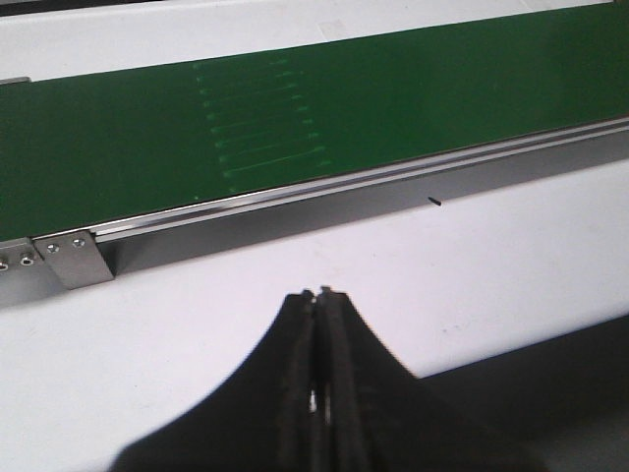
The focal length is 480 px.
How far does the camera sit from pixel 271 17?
22.61 inches

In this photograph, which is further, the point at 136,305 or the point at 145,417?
the point at 136,305

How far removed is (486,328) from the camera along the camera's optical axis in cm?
37.2

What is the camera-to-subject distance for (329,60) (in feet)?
1.41

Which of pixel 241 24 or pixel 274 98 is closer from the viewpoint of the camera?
pixel 274 98

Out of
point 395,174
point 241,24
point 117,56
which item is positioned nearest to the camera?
point 395,174

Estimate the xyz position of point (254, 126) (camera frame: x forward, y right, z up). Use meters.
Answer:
(0.378, -0.048, 0.069)

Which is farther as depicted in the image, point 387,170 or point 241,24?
point 241,24

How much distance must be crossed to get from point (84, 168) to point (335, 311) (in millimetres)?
296

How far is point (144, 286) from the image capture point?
370 mm

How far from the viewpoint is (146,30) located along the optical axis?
0.54 meters

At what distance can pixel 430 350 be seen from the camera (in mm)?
359

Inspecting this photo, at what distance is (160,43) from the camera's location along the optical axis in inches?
20.90

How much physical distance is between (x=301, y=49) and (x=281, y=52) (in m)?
0.02

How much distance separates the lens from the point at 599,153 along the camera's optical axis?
0.49 metres

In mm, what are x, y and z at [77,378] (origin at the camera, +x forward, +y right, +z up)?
(329, -161, -111)

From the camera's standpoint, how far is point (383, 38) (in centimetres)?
45.2

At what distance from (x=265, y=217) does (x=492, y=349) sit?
20.7 cm

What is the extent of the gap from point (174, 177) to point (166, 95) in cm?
8.5

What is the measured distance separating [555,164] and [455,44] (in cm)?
15.3

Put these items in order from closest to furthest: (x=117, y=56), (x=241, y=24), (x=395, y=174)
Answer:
1. (x=395, y=174)
2. (x=117, y=56)
3. (x=241, y=24)

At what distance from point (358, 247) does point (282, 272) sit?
0.222 ft

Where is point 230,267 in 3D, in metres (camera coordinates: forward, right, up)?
(0.385, -0.068, -0.043)
